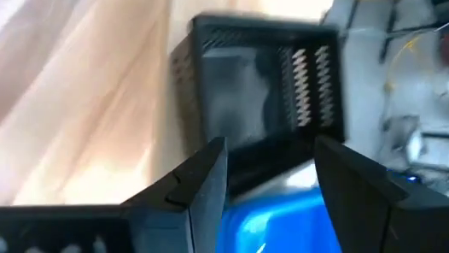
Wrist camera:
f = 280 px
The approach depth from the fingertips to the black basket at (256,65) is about 0.17 m.
